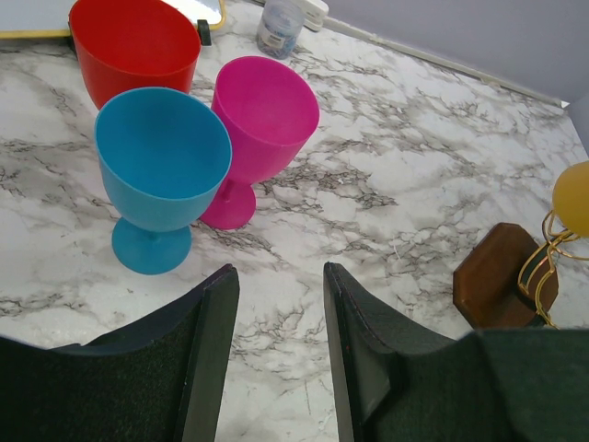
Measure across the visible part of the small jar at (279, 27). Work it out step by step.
Physical span: about 5.6 cm
Opposite edges: (260, 20), (298, 35)
Apparent span = sqrt((298 - 260)^2 + (35 - 20)^2) = 41 px
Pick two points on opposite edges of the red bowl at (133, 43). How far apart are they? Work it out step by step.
Physical span: about 8.3 cm
Opposite edges: (78, 56), (197, 34)
Apparent span = sqrt((197 - 78)^2 + (56 - 34)^2) = 121 px
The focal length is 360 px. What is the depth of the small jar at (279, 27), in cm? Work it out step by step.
Depth = focal length * physical span / apparent span = 360 * 5.6 / 41 = 49.2 cm
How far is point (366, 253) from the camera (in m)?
0.45
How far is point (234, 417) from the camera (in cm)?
32.5
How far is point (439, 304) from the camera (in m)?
0.47
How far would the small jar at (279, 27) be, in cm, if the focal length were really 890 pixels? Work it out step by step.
Depth = focal length * physical span / apparent span = 890 * 5.6 / 41 = 121.6 cm
